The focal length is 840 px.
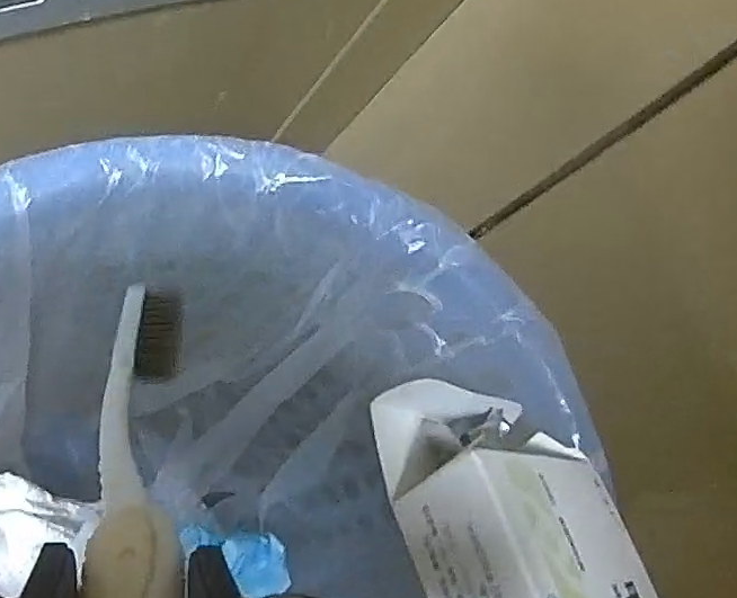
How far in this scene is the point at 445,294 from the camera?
0.251 m

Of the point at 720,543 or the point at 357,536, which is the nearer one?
the point at 720,543

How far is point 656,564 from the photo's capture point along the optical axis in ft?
0.990

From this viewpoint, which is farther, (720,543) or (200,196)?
(720,543)

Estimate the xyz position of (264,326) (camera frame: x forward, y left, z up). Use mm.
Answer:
(272, 34, -9)

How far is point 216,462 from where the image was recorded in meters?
0.344

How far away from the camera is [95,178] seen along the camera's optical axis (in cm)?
19.8

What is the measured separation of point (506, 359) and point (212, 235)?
0.095 meters

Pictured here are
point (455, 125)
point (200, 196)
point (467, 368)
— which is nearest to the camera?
point (200, 196)

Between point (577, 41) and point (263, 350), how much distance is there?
14.9 centimetres

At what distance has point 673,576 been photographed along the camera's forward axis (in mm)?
297

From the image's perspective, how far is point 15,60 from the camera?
18.6 centimetres

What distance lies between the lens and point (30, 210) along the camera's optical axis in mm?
189

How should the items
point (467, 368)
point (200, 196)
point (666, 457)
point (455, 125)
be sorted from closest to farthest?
point (200, 196), point (467, 368), point (666, 457), point (455, 125)

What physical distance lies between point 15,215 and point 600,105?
0.610 ft

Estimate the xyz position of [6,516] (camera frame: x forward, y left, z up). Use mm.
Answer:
(250, 116, -71)

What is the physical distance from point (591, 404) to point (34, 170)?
0.215 metres

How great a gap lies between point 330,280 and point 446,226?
3.9 centimetres

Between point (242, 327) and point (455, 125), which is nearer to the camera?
point (242, 327)

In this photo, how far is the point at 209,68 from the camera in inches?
9.71

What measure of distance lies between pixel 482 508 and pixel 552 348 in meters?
0.107

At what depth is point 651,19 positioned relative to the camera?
9.49 inches

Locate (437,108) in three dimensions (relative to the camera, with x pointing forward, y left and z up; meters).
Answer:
(0.324, -0.029, 0.073)
